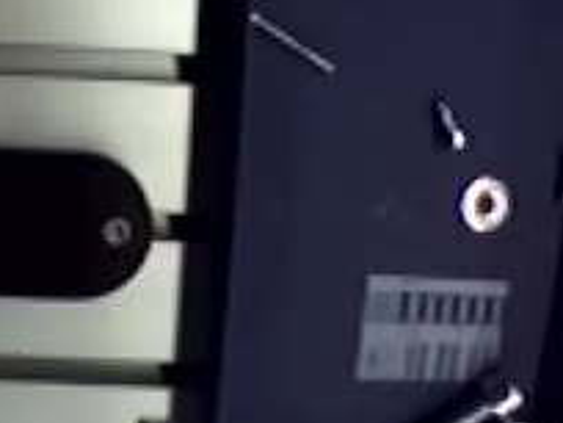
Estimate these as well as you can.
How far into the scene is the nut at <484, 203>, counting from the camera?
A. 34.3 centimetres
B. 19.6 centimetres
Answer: A
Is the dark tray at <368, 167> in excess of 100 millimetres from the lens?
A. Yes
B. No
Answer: A
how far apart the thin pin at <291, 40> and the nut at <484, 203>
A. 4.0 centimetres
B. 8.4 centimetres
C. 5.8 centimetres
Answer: B
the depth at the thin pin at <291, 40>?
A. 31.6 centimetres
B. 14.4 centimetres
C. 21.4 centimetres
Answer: A
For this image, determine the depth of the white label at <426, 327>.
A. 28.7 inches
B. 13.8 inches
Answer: B
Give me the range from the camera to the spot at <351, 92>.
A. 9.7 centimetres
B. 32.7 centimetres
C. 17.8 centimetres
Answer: B
